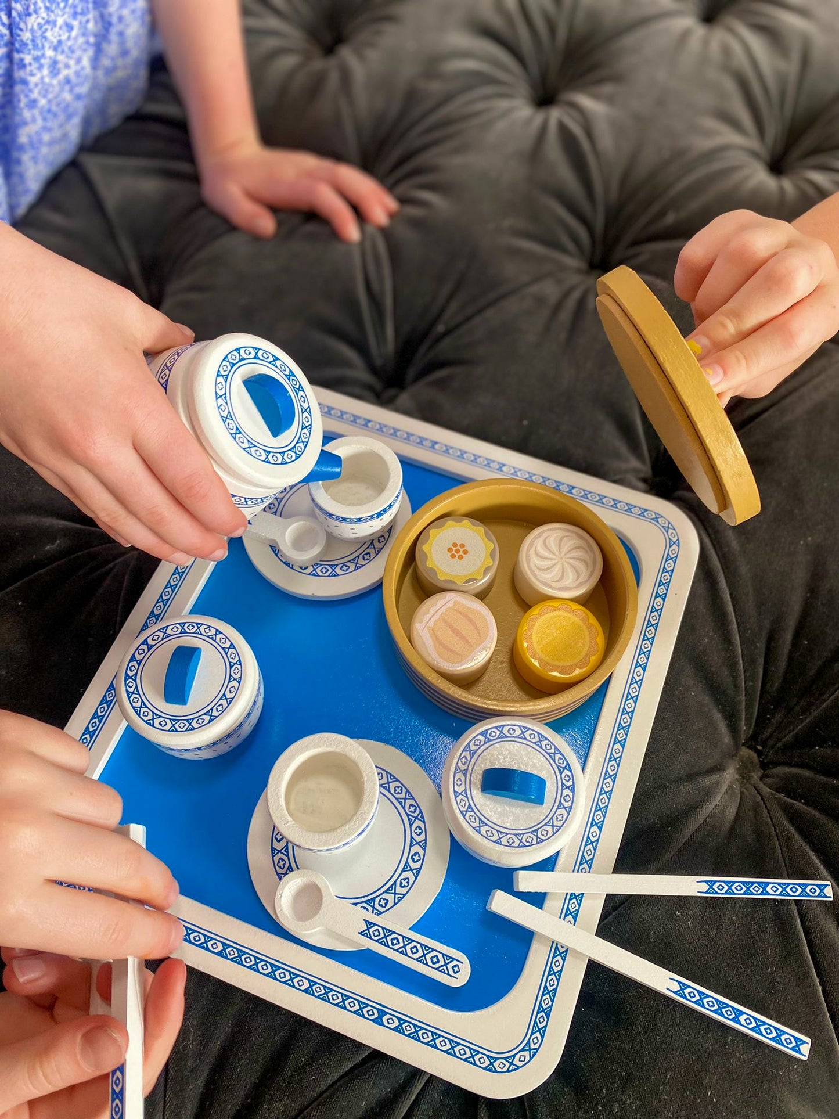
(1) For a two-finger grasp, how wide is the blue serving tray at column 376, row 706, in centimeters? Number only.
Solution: 25.1
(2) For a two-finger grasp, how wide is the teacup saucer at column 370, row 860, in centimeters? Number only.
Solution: 7.4
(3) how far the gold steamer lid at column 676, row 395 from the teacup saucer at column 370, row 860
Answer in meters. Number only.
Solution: 0.202
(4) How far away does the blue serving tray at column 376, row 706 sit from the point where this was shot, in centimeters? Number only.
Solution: 42.4
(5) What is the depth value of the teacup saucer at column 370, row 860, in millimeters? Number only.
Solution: 389
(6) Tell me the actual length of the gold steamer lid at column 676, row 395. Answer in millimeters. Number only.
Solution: 99
